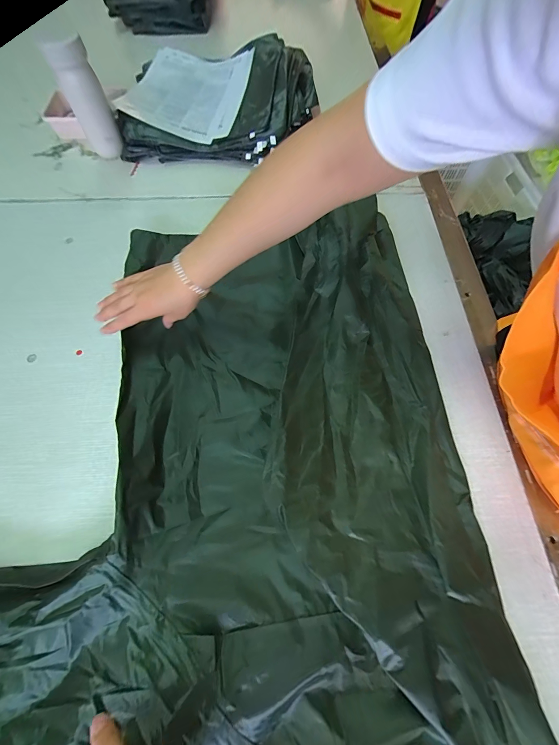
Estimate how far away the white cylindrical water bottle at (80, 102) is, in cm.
56.6
